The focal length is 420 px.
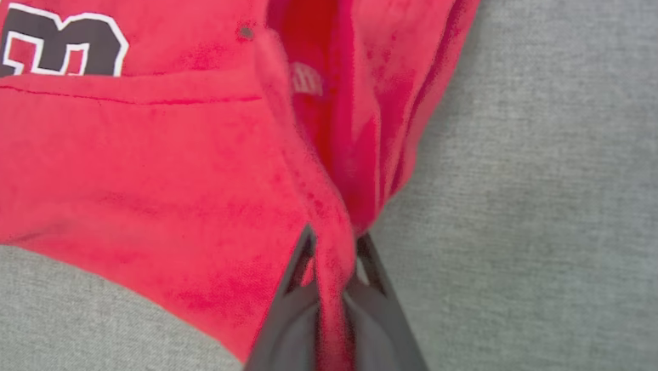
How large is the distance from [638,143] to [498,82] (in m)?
0.046

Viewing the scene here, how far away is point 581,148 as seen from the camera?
130 millimetres

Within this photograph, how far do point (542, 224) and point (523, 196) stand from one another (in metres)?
0.010

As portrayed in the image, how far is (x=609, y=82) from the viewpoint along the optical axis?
0.428 ft

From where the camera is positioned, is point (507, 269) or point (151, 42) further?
point (151, 42)

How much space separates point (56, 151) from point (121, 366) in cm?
9.5

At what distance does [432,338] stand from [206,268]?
0.282ft

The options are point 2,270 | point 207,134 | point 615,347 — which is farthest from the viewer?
point 2,270

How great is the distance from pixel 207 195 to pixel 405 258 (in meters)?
0.078

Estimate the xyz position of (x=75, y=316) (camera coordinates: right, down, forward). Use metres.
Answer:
(-0.111, 0.057, 0.177)

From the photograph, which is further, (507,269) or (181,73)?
(181,73)

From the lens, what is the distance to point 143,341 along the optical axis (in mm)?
166

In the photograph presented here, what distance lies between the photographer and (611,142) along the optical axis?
0.128 m

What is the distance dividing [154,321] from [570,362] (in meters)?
0.152

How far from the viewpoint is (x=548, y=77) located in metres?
0.135

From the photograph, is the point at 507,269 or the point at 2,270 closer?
the point at 507,269

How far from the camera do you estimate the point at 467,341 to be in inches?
5.24

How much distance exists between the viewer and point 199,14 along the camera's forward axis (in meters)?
0.170

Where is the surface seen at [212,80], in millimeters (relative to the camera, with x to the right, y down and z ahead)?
(-44, -40, 161)

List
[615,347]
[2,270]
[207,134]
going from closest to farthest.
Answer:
[615,347] → [207,134] → [2,270]

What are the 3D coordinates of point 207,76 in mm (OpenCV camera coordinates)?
(-47, -42, 162)

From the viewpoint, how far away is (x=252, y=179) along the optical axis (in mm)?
154

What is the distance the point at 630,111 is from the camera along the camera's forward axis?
12.8 cm
